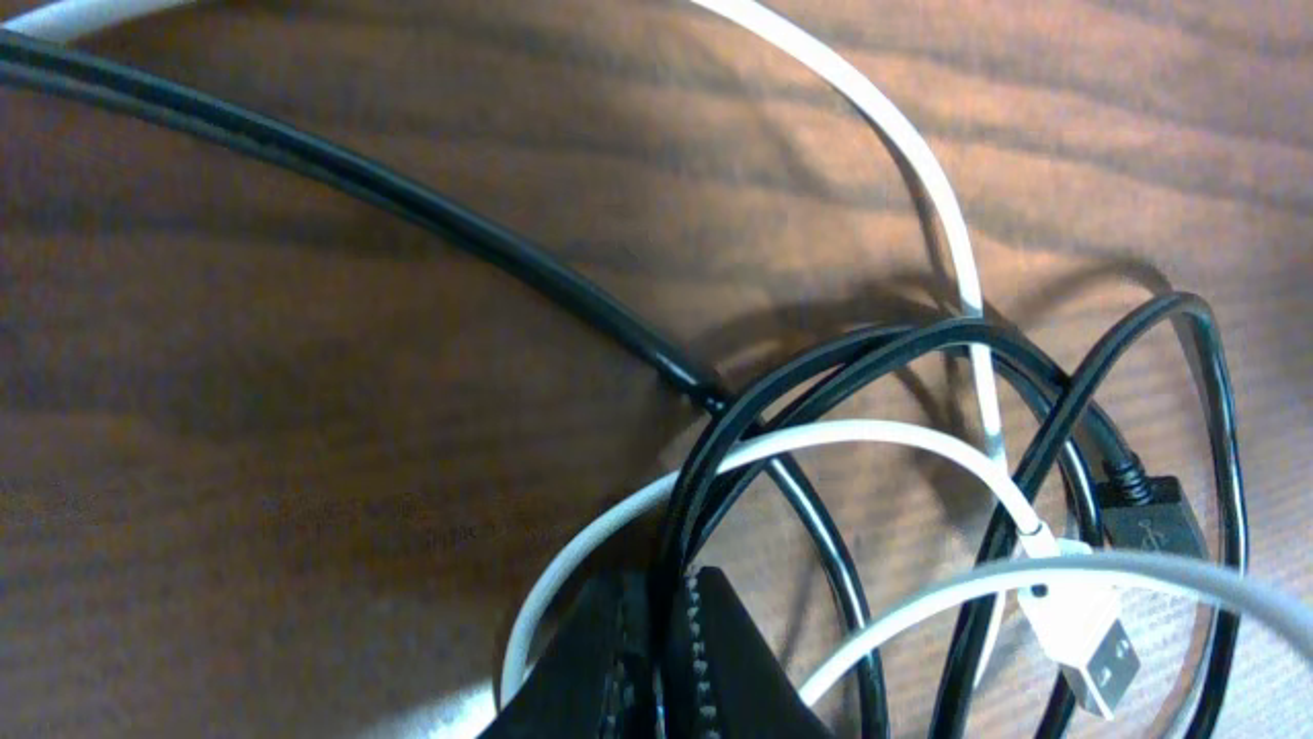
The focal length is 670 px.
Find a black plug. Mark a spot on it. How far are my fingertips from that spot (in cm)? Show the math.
Where the fingertips would meet: at (655, 606), depth ≈ 9.5 cm
Black plug: at (1151, 524), depth ≈ 12.7 cm
Ahead = object depth - fingertip depth = 12.7 - 9.5 = 3.2 cm
Right of the fingertips ≈ 9.6 cm
Down from the fingertips ≈ -0.4 cm
Total distance = √(ahead² + right² + down²) = √(3.2² + 9.6² + (-0.4)²) = 10.1 cm
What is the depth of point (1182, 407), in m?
0.152
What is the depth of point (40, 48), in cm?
6.6
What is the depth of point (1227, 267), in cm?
15.3
